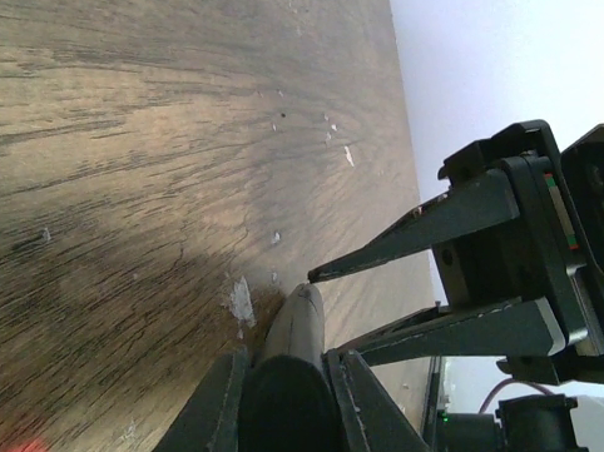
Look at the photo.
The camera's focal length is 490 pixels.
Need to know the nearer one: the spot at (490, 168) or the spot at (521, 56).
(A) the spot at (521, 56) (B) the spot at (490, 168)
B
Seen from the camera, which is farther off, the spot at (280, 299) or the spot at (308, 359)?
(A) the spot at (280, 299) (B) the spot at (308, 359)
A
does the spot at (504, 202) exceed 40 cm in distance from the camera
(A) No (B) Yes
A
